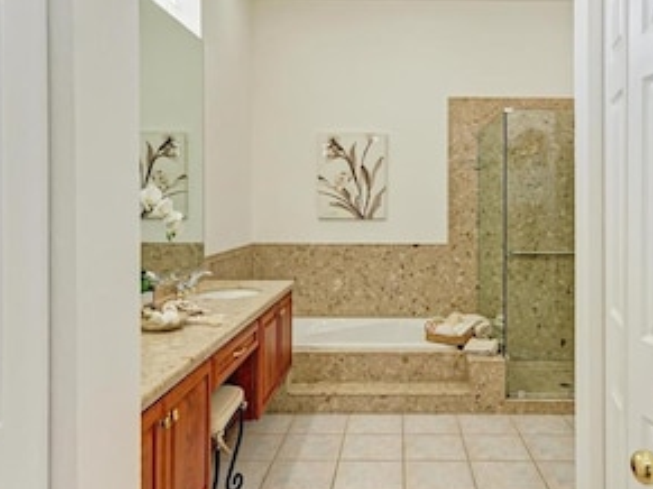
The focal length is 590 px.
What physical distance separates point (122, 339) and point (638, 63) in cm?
139

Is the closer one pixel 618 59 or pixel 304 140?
pixel 618 59

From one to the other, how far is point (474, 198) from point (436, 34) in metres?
1.28

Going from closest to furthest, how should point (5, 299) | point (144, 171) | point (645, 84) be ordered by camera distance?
point (5, 299), point (645, 84), point (144, 171)

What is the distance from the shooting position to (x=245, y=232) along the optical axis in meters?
4.38

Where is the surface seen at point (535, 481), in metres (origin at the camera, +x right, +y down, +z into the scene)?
(1.03, 1.14, 2.81)

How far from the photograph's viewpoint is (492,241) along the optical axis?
14.0 ft

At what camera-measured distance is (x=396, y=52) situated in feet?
14.2

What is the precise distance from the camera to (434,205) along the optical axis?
4397 mm

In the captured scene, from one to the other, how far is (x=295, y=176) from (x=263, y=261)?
685mm

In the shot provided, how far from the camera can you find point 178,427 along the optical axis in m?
1.81

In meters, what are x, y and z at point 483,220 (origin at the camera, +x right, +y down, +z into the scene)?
(1.21, -0.18, 4.33)

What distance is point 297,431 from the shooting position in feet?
11.6

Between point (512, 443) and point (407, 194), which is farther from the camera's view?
point (407, 194)

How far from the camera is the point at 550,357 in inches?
151

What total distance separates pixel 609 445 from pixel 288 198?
3.12 m

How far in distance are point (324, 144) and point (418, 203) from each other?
0.84 metres

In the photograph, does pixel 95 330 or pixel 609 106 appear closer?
pixel 95 330

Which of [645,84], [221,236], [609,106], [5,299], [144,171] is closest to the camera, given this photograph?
[5,299]

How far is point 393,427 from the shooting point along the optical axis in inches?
139

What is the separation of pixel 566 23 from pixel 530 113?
88 centimetres

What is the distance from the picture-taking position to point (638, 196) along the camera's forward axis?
145 cm

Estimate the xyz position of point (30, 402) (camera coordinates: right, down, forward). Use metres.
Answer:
(-0.47, 0.25, 1.05)
